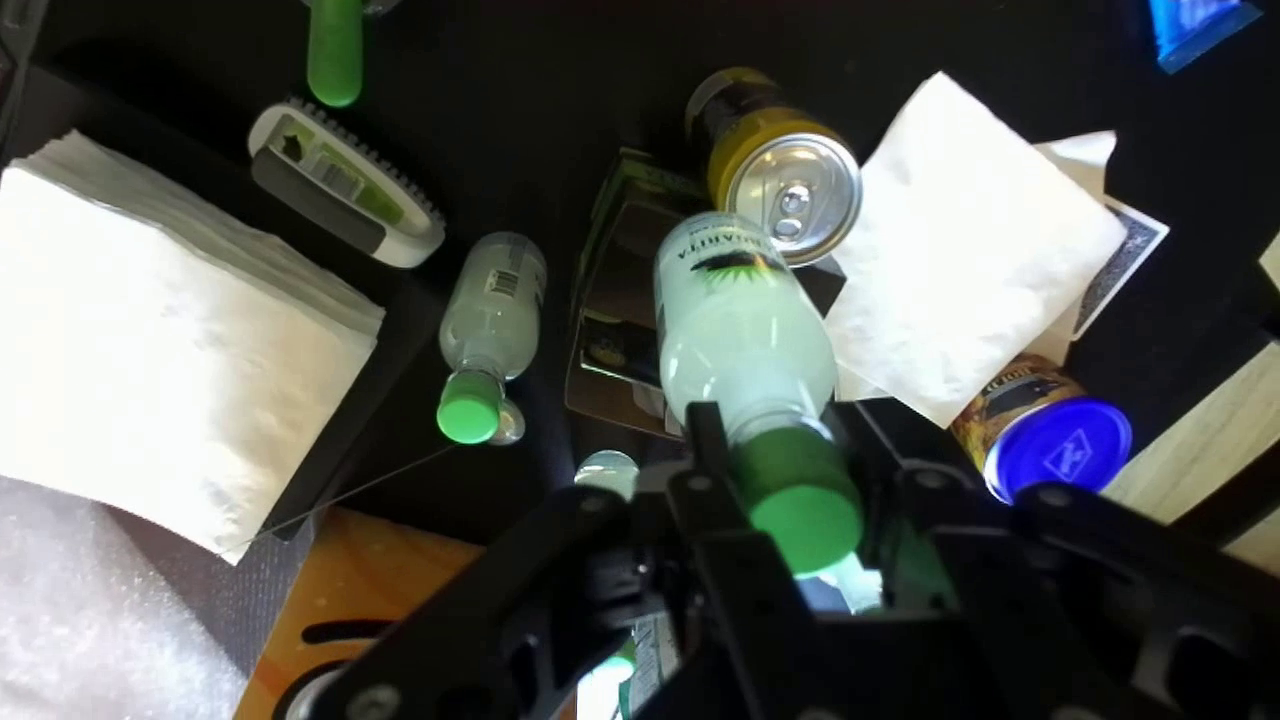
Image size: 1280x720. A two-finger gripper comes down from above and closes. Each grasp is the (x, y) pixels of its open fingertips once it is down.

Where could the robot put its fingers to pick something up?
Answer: [[407, 366], [544, 392]]

